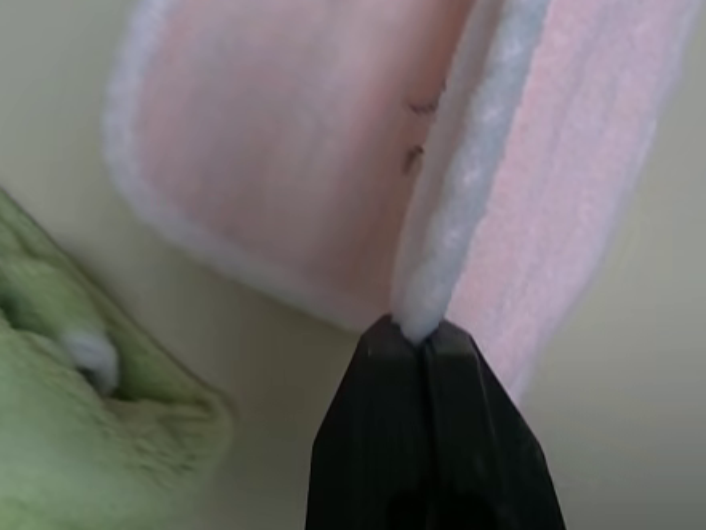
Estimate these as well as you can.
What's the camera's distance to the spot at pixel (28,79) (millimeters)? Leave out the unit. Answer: 194
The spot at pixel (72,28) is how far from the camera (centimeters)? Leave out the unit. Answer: 19.2
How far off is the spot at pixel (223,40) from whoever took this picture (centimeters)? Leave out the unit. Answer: 18.8
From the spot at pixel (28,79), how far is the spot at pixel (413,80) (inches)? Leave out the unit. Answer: 4.7
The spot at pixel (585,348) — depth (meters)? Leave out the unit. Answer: 0.186
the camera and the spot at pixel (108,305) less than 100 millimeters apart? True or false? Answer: false
